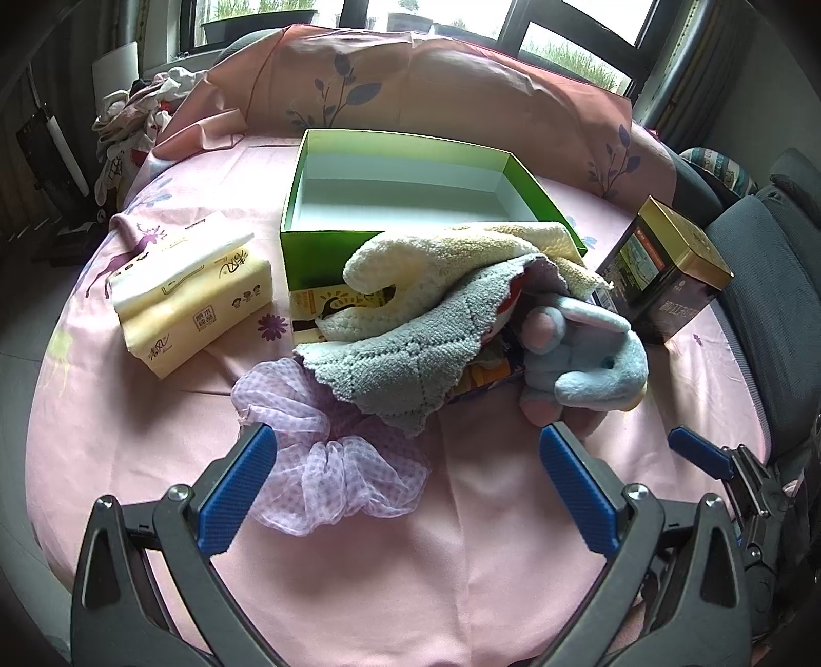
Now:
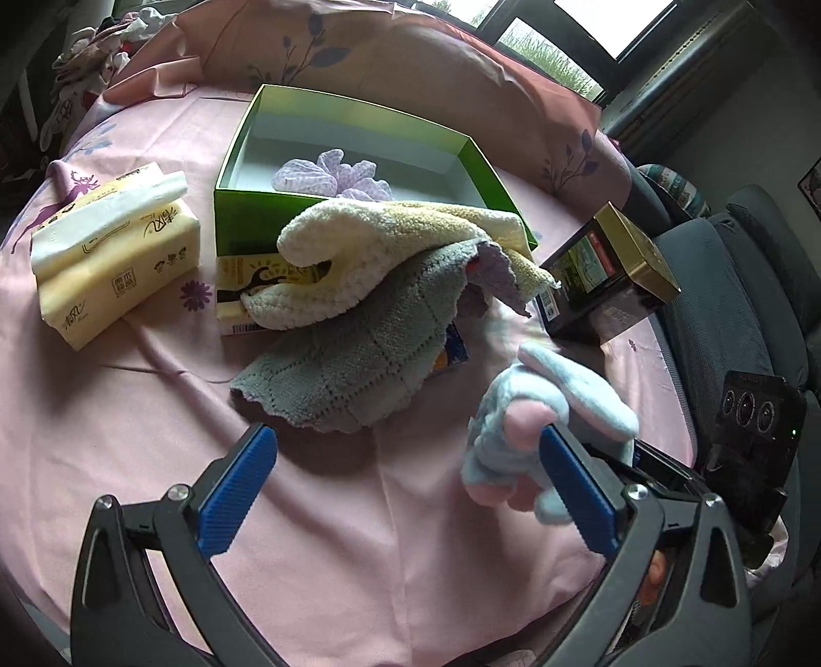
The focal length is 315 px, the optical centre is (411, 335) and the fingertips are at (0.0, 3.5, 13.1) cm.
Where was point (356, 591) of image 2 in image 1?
[420, 590]
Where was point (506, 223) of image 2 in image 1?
[551, 232]
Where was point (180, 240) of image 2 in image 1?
[253, 279]
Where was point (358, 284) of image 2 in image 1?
[418, 303]
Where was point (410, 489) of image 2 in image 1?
[479, 492]
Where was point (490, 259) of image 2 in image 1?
[539, 269]
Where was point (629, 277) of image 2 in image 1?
[678, 269]
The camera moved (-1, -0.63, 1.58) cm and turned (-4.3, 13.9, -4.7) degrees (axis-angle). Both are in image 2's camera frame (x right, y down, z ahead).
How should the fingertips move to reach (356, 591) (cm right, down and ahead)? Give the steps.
Match in image 1: (420, 590)
Lens distortion: too large to triangulate
Estimated depth ≈ 13.5 cm
Right of the camera ≈ -3.2 cm
Down from the camera ≈ 14.7 cm
Offset = (right, down, depth) − fingertips = (-3.2, 14.7, 13.5) − (0.0, 3.5, 13.1) = (-3.2, 11.2, 0.4) cm
Between the fingers? no
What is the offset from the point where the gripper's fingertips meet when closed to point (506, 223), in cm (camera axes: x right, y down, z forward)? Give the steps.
Match in image 1: (551, 232)
Lens distortion: too large to triangulate
Estimated depth ≈ 20.8 cm
Right of the camera ≈ 6.8 cm
Down from the camera ≈ -8.0 cm
Offset = (right, down, depth) − fingertips = (6.8, -8.0, 20.8) − (0.0, 3.5, 13.1) = (6.8, -11.5, 7.7) cm
Between the fingers? no
